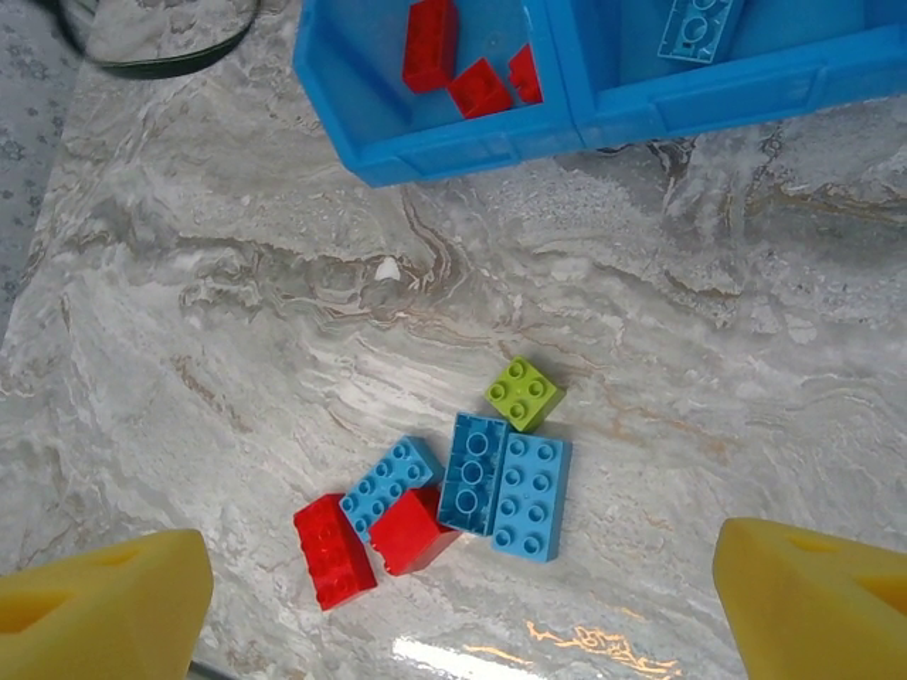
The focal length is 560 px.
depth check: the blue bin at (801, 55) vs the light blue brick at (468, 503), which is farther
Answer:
light blue brick
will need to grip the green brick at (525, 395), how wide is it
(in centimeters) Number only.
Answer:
3
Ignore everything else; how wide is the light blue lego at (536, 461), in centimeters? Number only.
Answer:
3
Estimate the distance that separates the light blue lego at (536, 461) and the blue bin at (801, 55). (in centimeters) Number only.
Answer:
23
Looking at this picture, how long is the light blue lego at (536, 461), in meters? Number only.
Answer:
0.06
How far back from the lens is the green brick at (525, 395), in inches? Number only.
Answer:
12
